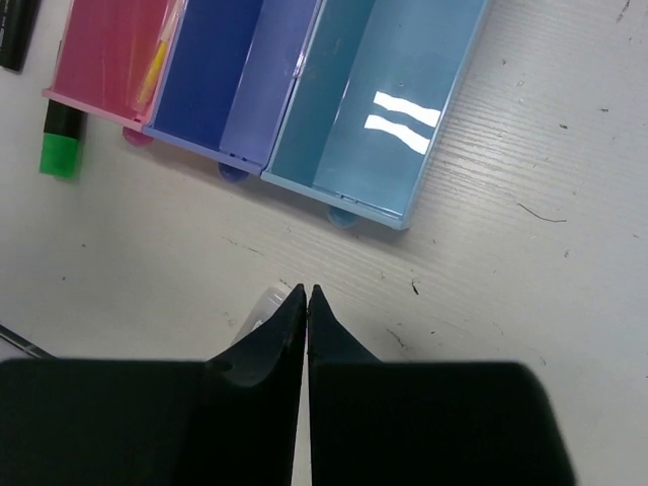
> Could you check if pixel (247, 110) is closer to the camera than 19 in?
Yep.
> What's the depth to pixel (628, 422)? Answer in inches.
8.9 in.
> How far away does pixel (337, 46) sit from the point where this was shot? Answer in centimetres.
22.0 cm.
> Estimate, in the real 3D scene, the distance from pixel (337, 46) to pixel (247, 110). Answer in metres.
0.082 m.
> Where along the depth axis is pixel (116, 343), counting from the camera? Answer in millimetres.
315 mm.
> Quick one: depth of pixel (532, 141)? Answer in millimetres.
231 mm.
